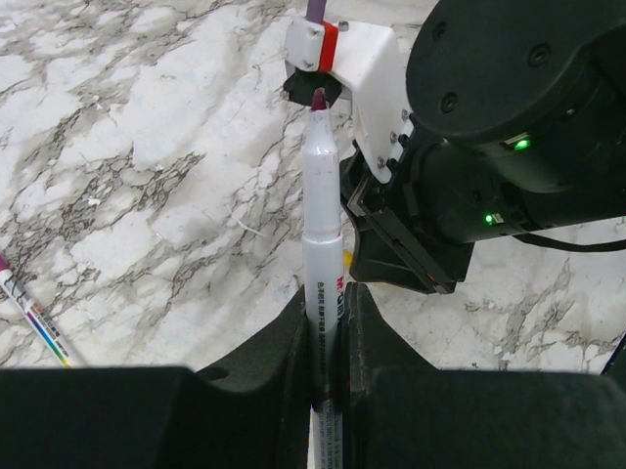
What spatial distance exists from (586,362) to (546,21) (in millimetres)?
344

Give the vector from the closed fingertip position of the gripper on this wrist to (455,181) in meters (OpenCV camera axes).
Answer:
(0.063, -0.046, 0.053)

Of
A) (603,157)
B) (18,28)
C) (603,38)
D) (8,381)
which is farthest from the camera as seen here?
(18,28)

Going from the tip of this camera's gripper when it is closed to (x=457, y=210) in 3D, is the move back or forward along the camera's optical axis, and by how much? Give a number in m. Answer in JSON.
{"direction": "forward", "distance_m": 0.055}

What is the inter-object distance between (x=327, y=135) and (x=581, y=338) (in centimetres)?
36.7

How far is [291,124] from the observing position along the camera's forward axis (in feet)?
1.273

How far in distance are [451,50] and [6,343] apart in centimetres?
33.6

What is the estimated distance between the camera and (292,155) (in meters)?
0.378

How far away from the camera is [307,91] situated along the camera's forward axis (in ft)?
0.669

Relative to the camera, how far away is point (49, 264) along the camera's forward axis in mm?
327

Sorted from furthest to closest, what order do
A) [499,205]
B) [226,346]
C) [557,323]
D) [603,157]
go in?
[557,323] > [226,346] > [499,205] > [603,157]

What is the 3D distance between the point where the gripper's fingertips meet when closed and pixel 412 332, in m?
0.213

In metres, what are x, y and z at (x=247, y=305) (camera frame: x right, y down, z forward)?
(-0.049, 0.055, 0.333)

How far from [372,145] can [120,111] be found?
0.863 ft

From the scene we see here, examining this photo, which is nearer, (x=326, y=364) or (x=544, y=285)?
(x=326, y=364)

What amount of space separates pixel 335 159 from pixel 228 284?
25.7 centimetres

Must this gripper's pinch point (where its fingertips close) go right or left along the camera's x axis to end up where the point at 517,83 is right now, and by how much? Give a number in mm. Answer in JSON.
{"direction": "right", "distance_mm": 47}

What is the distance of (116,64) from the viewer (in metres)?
0.388

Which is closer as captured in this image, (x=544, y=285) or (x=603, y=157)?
(x=603, y=157)

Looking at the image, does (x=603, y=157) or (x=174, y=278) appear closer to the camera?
(x=603, y=157)

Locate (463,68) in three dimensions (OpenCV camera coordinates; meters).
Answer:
(0.044, -0.048, 0.120)

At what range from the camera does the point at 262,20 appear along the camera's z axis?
422 mm

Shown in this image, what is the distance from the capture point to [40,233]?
334 mm

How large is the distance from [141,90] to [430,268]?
0.298 m

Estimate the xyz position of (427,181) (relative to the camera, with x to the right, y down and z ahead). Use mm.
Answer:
(60, -27, 215)

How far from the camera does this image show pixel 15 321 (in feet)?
1.024

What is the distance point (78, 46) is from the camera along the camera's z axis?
0.389 m
